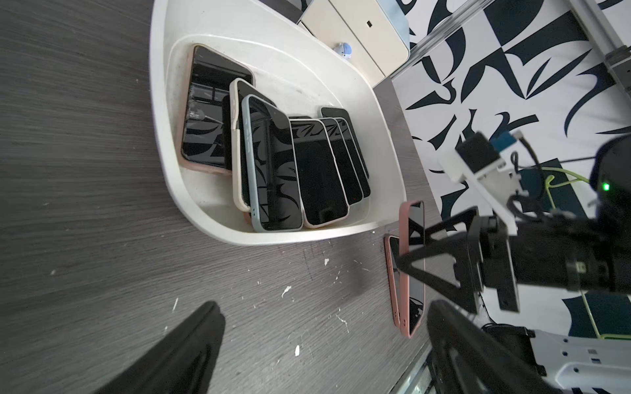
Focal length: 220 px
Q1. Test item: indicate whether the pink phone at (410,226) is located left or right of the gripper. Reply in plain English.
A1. For the pink phone at (410,226), it's right.

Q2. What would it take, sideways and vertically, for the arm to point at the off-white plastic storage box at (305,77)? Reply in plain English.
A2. 2.7 cm to the left and 7.9 cm up, then it's aligned.

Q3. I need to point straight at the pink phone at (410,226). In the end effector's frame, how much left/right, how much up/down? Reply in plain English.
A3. To center the pink phone at (410,226) on the tool axis, the gripper moves 10.3 cm to the right and 6.0 cm down.

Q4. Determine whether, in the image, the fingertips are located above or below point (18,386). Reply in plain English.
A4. The fingertips appear above point (18,386) in the image.

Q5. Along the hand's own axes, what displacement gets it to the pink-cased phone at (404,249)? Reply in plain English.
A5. The fingertips will meet the pink-cased phone at (404,249) after a gripper-frame move of 9.3 cm to the right, 7.9 cm down and 12.9 cm forward.

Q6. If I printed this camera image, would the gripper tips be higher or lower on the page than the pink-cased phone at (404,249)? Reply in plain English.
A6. The gripper tips are lower in the camera image.

